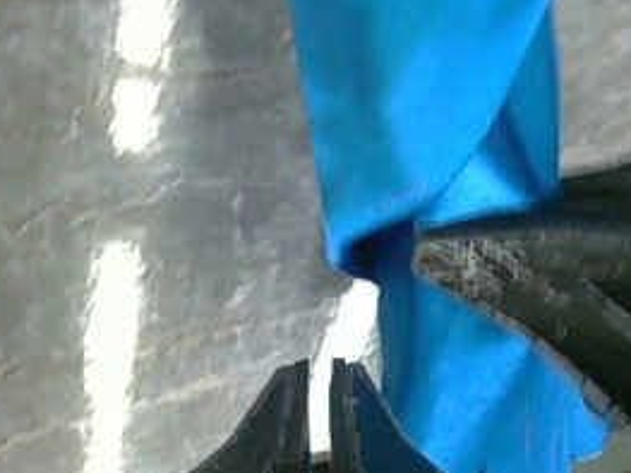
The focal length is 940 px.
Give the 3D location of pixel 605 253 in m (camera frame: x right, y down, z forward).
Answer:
(0.053, 0.003, 0.169)

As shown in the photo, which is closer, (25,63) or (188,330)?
(25,63)

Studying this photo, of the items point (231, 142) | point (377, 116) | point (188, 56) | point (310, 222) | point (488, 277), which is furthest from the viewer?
point (310, 222)

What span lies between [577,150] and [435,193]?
6.38 inches

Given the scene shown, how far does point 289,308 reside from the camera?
30.8cm

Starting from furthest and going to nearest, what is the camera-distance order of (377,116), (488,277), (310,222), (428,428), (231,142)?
(310,222), (231,142), (428,428), (488,277), (377,116)

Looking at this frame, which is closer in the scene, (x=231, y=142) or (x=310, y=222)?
(x=231, y=142)

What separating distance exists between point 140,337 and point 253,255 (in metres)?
0.043

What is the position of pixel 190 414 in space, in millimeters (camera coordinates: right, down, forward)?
(-43, 61, 322)

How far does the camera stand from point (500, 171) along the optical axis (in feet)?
0.571

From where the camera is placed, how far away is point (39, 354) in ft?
0.915

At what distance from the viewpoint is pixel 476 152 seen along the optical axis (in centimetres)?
16.5

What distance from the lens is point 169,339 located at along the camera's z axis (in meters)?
0.295

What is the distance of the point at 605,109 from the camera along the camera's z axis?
308 mm

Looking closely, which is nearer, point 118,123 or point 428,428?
point 428,428

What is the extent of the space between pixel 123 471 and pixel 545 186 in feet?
0.672

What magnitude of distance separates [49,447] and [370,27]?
211 mm

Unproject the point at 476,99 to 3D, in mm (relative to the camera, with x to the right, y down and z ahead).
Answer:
(26, -22, 150)

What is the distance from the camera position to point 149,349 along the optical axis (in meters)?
0.295

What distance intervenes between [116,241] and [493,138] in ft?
0.433

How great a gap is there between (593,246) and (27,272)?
15.8cm

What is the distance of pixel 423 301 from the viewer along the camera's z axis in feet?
0.681

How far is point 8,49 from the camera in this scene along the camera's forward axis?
21.8cm
